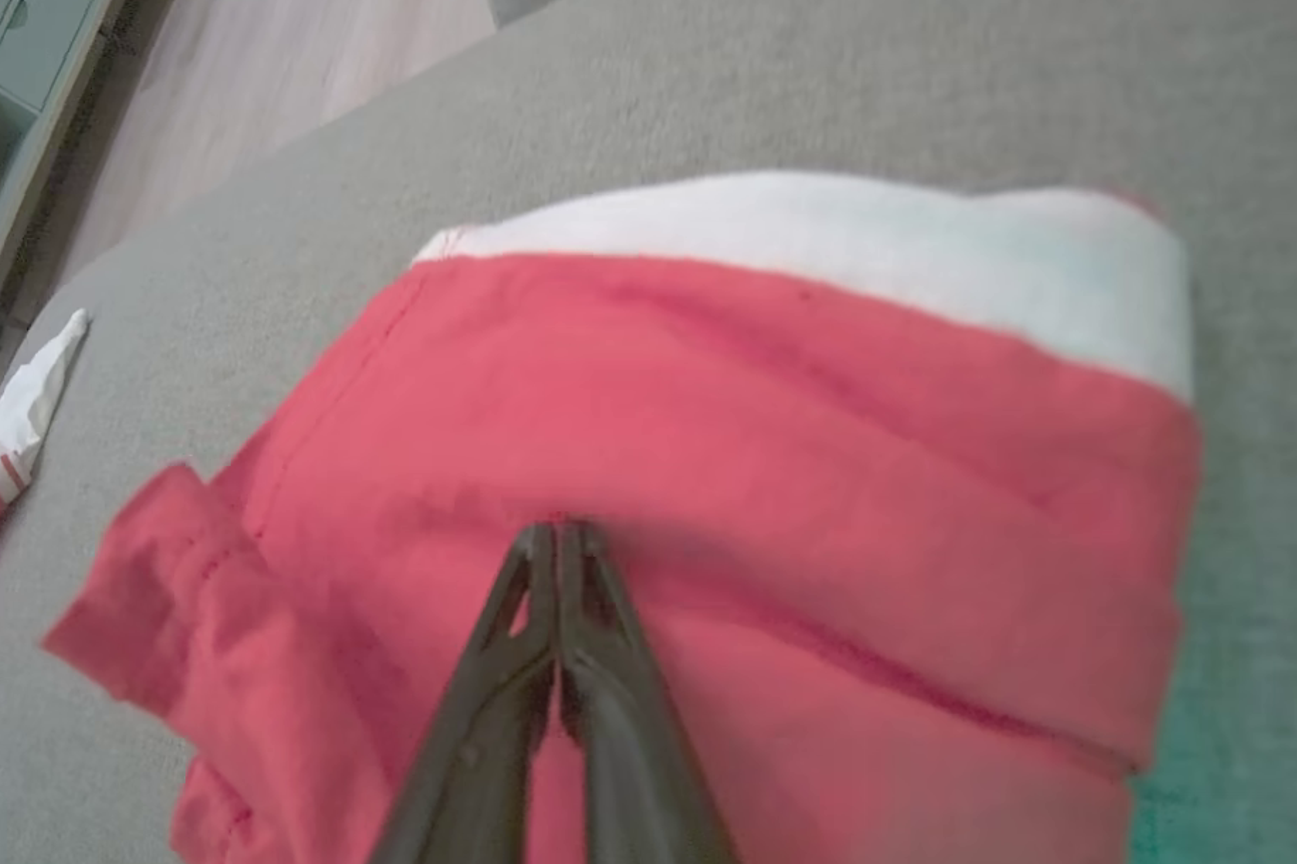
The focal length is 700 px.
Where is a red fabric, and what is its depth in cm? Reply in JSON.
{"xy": [884, 493], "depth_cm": 8.3}
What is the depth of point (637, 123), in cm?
18.4
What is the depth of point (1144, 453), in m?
0.08
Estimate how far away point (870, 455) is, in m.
0.09
